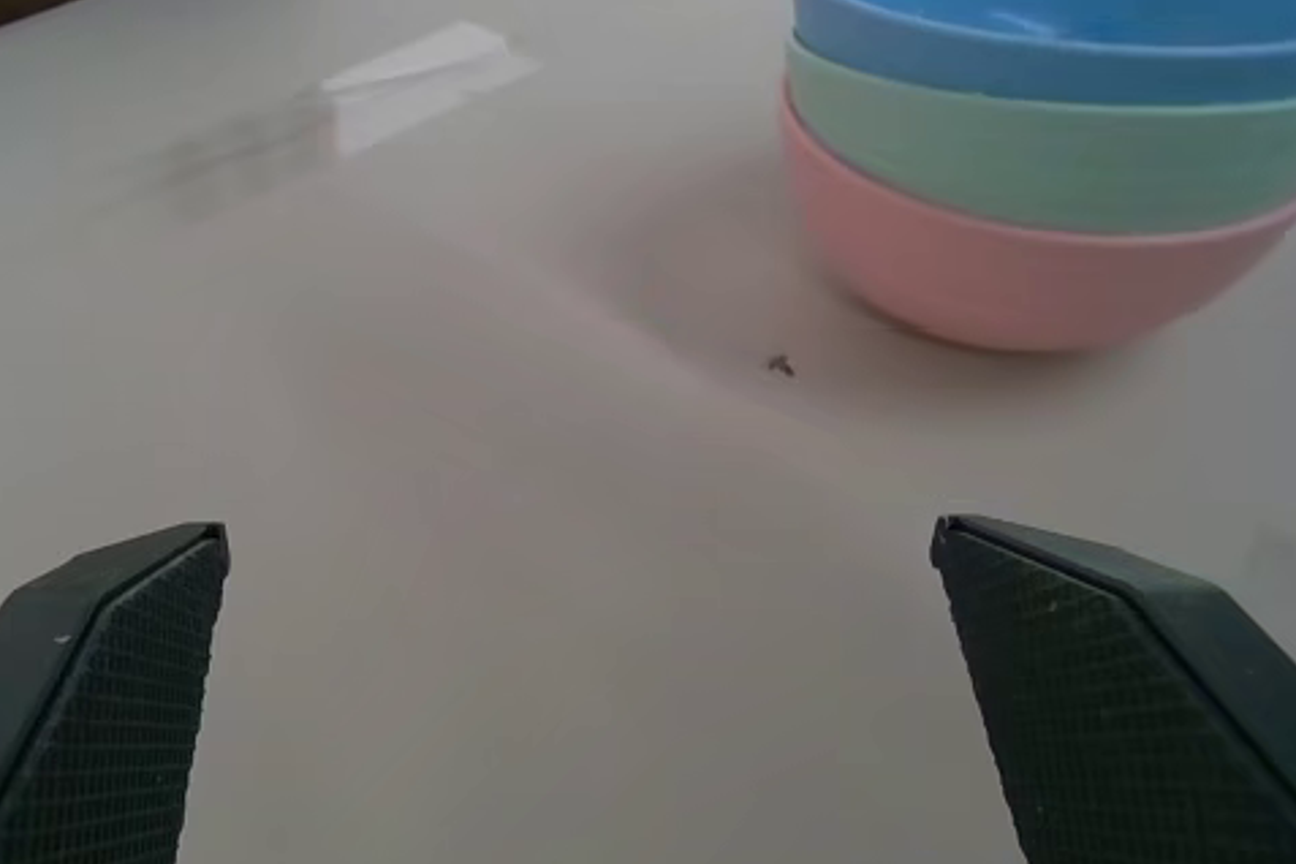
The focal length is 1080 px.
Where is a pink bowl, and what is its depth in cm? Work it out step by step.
Position in the image: (998, 275)
Edges: (797, 198), (1235, 281)
Size in pixels = sqrt((1235 - 797)^2 + (281 - 198)^2) = 446 px
Real size: about 10.0 cm
Depth = focal length * real size / size in pixels = 1080 * 10.0 / 446 = 24.2 cm
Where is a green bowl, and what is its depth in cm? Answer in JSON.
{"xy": [1052, 148], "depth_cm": 22.1}
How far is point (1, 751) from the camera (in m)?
0.062
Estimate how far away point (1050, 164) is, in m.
0.223
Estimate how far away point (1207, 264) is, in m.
0.235
